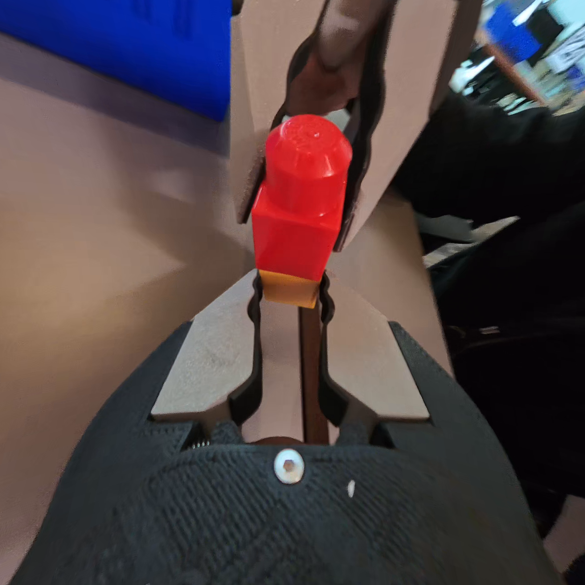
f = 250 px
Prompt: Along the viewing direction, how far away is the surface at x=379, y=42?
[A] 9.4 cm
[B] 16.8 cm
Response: [A] 9.4 cm

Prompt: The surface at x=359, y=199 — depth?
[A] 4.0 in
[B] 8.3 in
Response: [A] 4.0 in

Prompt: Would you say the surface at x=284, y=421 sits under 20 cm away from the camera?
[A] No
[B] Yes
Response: [B] Yes

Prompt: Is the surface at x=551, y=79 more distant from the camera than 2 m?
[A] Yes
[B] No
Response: [A] Yes

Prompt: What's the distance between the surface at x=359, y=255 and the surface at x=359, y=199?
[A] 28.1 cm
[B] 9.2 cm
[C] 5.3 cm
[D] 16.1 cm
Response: [D] 16.1 cm

